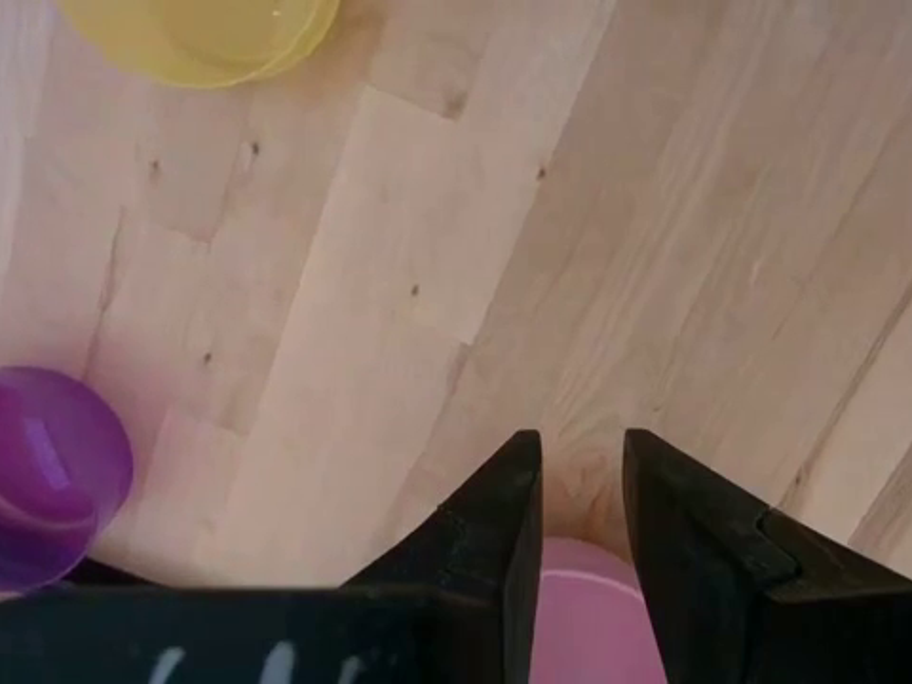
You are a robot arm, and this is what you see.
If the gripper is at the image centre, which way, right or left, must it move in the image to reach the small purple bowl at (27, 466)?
Left
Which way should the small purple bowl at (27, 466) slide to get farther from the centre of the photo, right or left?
Left
